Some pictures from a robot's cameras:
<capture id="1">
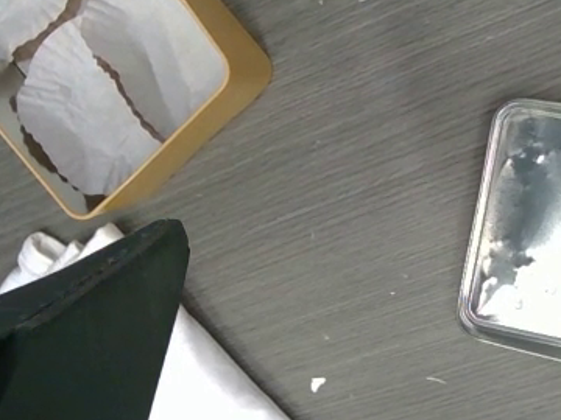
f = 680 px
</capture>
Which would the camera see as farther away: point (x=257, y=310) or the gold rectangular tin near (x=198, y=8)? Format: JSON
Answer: {"estimate": "point (x=257, y=310)"}
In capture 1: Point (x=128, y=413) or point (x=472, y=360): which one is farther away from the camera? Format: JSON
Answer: {"estimate": "point (x=472, y=360)"}
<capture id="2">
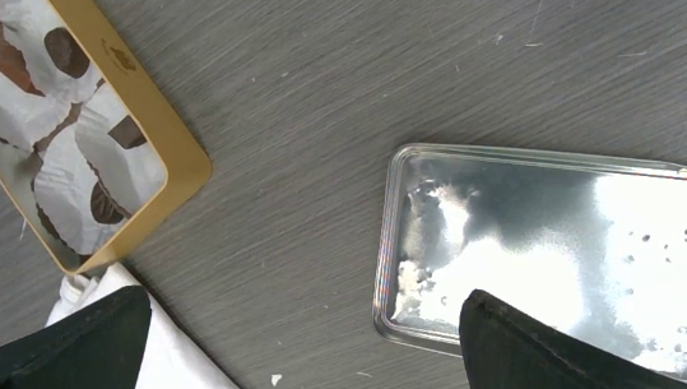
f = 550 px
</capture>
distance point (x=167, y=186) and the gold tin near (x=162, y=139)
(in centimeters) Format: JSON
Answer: {"estimate_cm": 3}
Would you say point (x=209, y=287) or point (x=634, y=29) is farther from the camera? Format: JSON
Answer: {"estimate": "point (x=209, y=287)"}
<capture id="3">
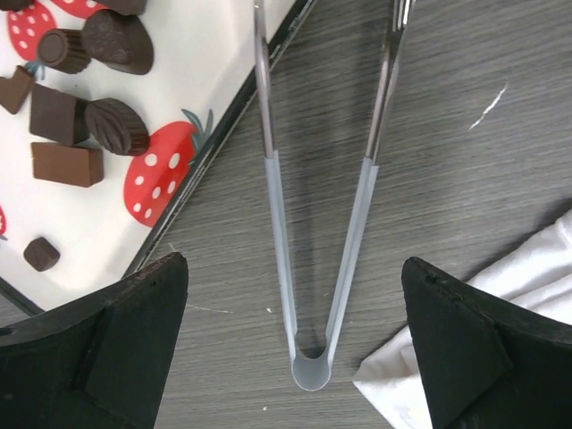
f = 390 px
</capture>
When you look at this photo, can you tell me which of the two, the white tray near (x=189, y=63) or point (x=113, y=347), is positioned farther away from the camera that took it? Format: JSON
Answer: {"estimate": "white tray near (x=189, y=63)"}
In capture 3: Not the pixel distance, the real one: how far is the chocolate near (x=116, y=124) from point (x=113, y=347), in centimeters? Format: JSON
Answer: {"estimate_cm": 15}
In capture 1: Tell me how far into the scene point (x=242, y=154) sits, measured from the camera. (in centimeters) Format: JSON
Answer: {"estimate_cm": 36}
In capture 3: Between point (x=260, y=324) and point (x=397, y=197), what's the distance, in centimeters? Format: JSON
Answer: {"estimate_cm": 11}
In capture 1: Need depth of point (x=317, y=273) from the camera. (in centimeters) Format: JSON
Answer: {"estimate_cm": 36}
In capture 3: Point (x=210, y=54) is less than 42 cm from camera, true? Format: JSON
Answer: {"estimate": true}
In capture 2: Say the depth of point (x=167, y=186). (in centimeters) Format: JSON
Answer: {"estimate_cm": 33}
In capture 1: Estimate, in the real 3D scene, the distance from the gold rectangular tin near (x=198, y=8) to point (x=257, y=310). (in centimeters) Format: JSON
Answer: {"estimate_cm": 16}
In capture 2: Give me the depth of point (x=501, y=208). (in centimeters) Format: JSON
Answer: {"estimate_cm": 32}
